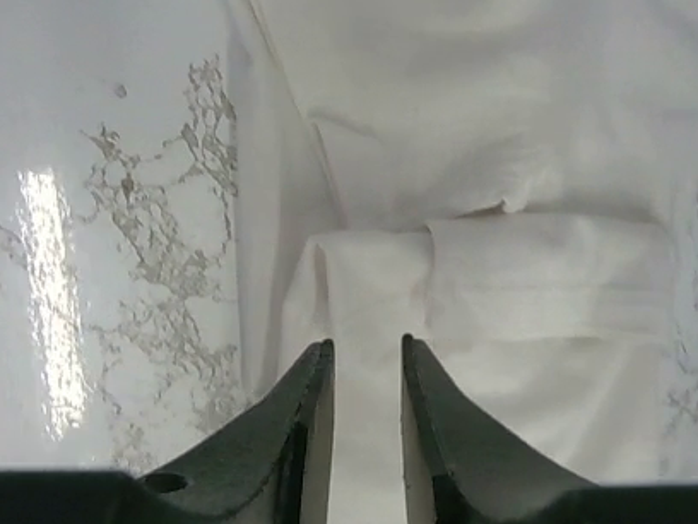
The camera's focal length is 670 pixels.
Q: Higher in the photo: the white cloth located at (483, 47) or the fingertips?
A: the white cloth located at (483, 47)
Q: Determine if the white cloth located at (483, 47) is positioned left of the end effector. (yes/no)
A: no
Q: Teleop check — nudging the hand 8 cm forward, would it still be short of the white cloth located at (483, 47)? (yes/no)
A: yes
